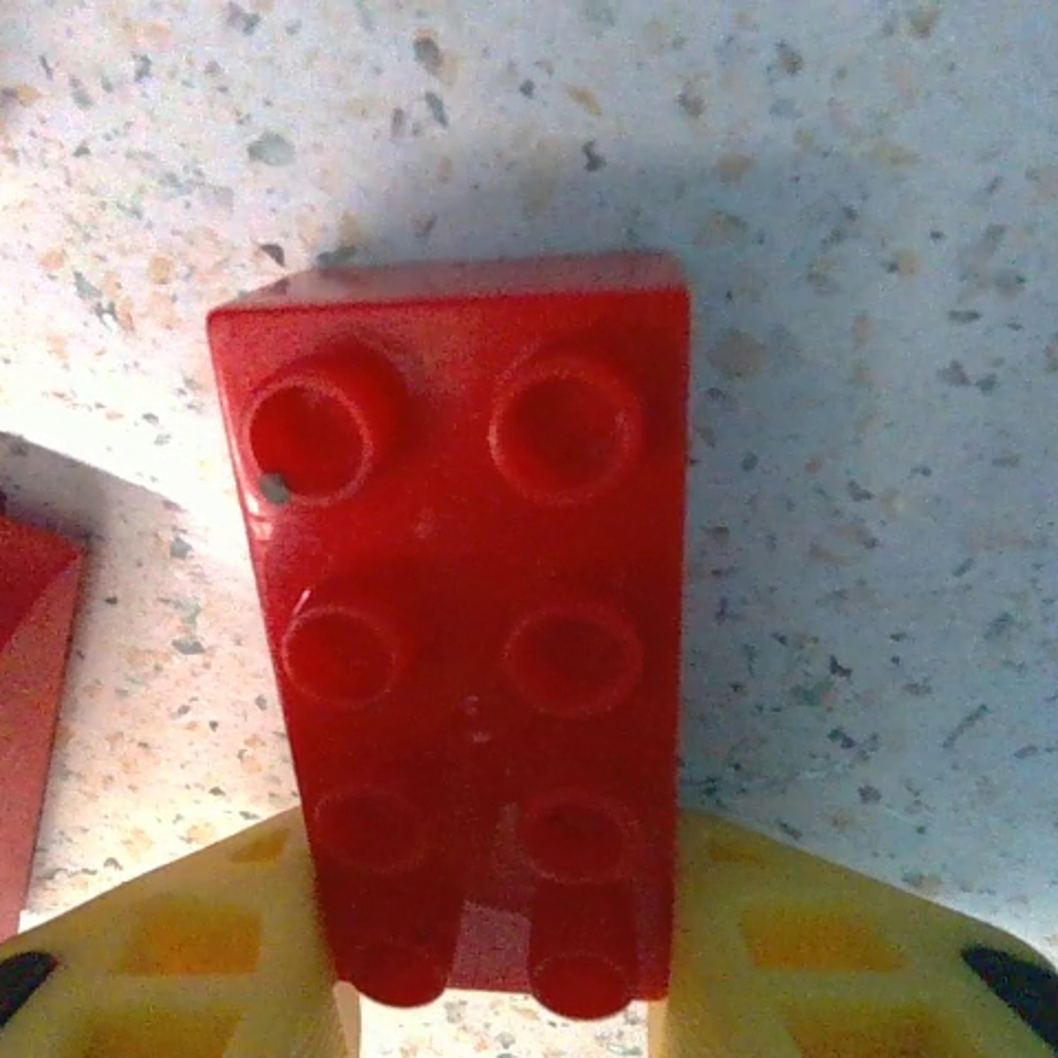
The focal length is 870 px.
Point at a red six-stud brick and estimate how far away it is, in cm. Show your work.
Pixel: (468, 574)
Edges: (273, 652), (680, 633)
Span in the image = √((680 − 273)² + (652 − 633)²) = 407 px
Actual span ≈ 2.9 cm
Distance from the camera = focal length × actual span ÷ span in the image = 870 × 2.9 ÷ 407 = 6.2 cm
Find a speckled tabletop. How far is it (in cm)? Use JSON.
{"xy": [929, 441], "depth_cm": 7.3}
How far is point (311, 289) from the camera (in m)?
0.06
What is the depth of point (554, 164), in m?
0.07
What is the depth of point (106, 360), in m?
0.08
